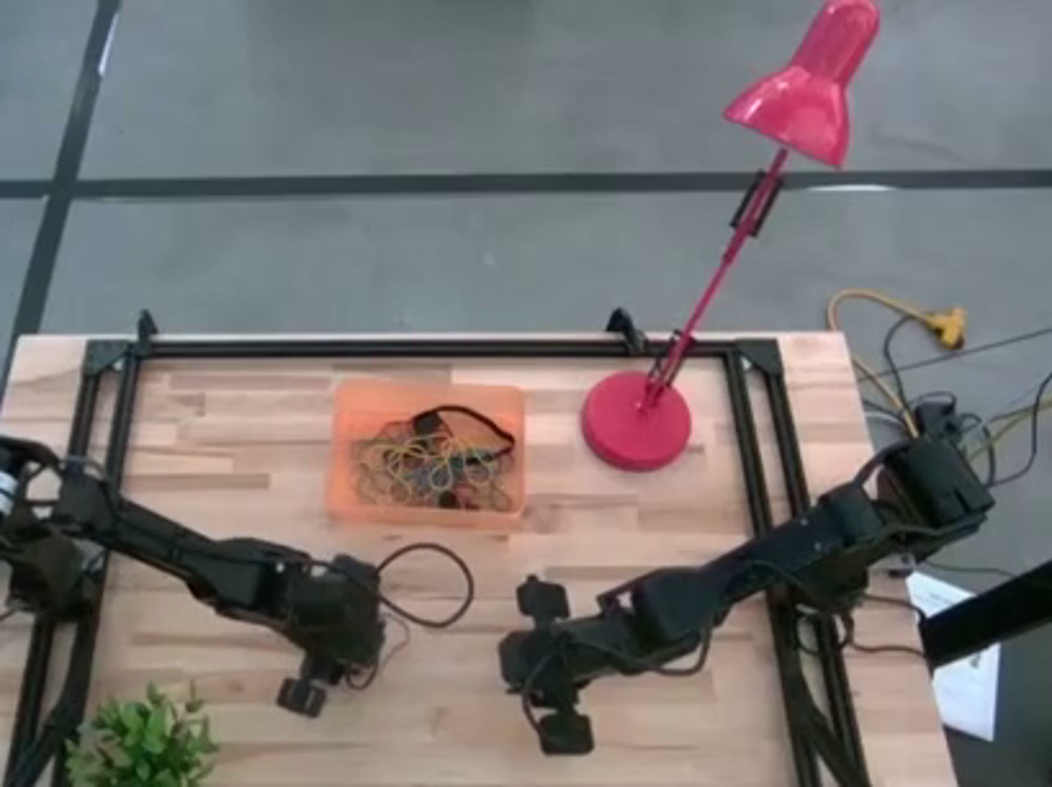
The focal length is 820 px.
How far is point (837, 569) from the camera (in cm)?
86.4
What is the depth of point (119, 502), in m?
0.706
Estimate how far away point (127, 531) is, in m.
0.701
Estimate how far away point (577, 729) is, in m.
0.854
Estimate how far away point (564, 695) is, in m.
0.873
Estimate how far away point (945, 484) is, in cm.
66.5
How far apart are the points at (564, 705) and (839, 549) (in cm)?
33.1
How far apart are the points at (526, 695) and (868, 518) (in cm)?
35.4
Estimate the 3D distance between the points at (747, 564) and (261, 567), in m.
0.460
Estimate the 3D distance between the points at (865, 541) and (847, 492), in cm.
4.2
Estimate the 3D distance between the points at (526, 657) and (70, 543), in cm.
44.9
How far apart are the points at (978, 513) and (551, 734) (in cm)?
43.5
